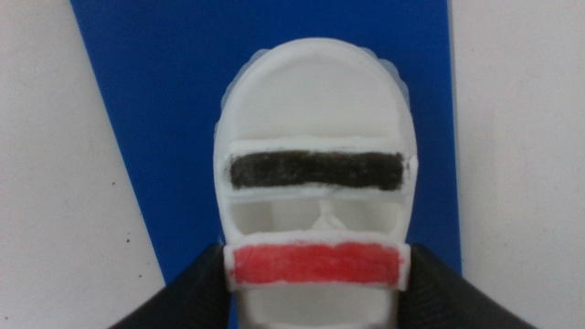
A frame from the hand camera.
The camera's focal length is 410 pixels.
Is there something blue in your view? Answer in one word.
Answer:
Yes
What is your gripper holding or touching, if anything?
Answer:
It appears to be holding the white object near its red band.
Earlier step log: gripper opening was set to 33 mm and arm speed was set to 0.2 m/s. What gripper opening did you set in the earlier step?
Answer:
33 mm
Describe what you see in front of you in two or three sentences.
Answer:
A white object with a rounded end and two bands across it, one black and one red, is in the middle of the view. Behind it is a flat blue rectangular sheet or board on a pale, lightly speckled surface. Dark, blurry gripper fingers show at the bottom of the view.
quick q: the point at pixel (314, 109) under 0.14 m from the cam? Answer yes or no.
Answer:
yes
